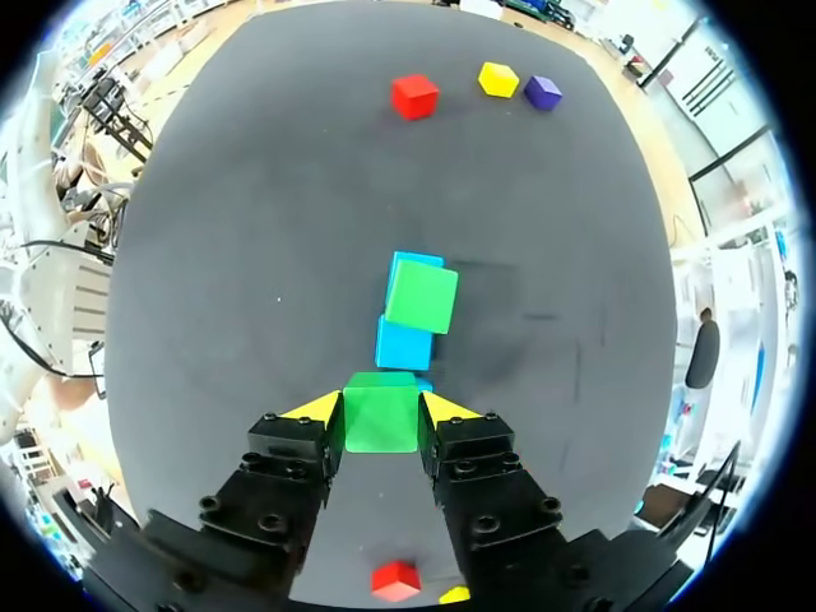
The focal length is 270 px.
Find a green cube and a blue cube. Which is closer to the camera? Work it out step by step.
Green cube: at (423, 292), depth ~ 12.3 cm
Blue cube: at (403, 347), depth ~ 14.8 cm
Compare the depths: 12.3 < 14.8
Closer: green cube
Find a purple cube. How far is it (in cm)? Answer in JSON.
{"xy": [542, 92], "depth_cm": 19.5}
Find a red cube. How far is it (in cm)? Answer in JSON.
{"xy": [415, 94], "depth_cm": 17.4}
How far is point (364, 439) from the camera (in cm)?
9.8
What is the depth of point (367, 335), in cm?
17.6
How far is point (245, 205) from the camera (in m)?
0.184
